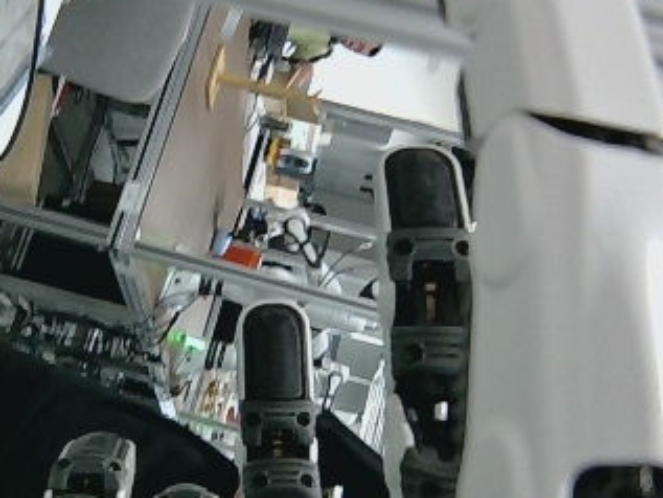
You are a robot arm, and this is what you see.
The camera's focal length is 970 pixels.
Query: How far away does point (628, 455) sit from the point where this was shot?
a: 20.2 cm b: 10.1 cm
Result: b
Query: Depth reading at point (465, 245)?
a: 11.6 cm b: 22.0 cm
Result: b
Query: Given 70 cm, is point (99, 42) nearer the camera than that?
a: No b: Yes
Result: a
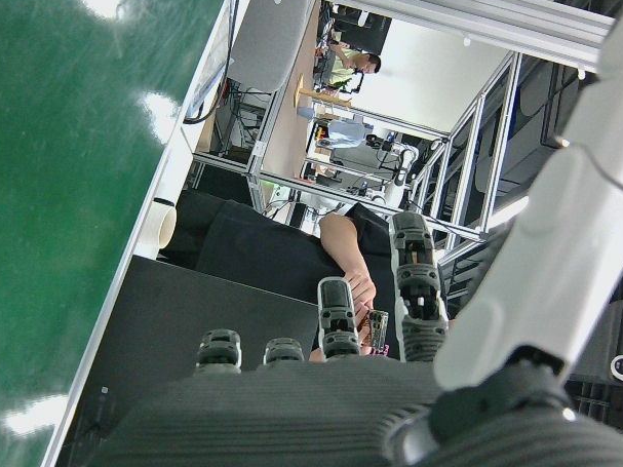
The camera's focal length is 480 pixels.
Query: How far away does point (185, 203) sit from the point where this was shot?
a: 680.4 cm b: 386.5 cm c: 219.6 cm d: 124.7 cm
Result: d
Query: Depth reading at point (343, 224)?
a: 88.8 cm b: 130.0 cm c: 190.2 cm
Result: b
Query: Given 17 cm, is point (124, 149) nearer the camera than that?
a: No b: Yes
Result: a
